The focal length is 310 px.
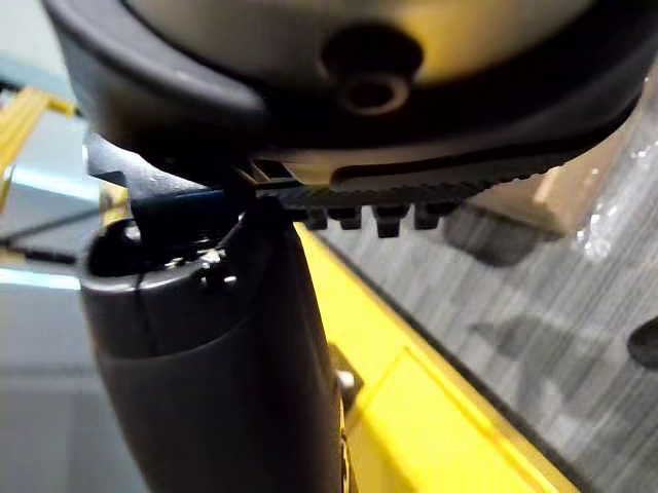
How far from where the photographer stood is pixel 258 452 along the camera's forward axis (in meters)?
0.067

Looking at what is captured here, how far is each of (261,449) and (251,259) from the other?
0.136ft

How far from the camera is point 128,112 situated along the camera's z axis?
56 mm

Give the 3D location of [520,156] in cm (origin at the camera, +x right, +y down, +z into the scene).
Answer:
(3.8, -2.0, 6.5)

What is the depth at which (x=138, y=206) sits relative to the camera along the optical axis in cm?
6.8

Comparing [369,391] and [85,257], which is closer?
[85,257]

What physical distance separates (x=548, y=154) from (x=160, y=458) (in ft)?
0.326

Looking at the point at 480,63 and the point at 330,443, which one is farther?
the point at 330,443

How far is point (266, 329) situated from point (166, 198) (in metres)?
0.035

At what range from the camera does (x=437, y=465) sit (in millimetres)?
422

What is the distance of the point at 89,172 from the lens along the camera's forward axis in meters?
0.076

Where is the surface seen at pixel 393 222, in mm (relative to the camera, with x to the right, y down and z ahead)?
(21, -10, 114)

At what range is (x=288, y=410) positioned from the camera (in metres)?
0.069

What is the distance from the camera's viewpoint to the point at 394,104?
55 mm

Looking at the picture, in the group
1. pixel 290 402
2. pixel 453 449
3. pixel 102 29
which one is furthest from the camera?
pixel 453 449

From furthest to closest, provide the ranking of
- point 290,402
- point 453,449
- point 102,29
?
1. point 453,449
2. point 290,402
3. point 102,29

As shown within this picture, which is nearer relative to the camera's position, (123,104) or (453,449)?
(123,104)

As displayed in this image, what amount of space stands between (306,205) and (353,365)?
48.4 cm

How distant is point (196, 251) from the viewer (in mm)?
64

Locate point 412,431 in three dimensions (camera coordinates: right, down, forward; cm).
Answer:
(11.2, 26.3, 45.2)

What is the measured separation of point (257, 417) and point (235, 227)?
0.039 m

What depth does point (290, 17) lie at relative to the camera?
0.151ft

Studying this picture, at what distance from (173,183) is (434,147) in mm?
55
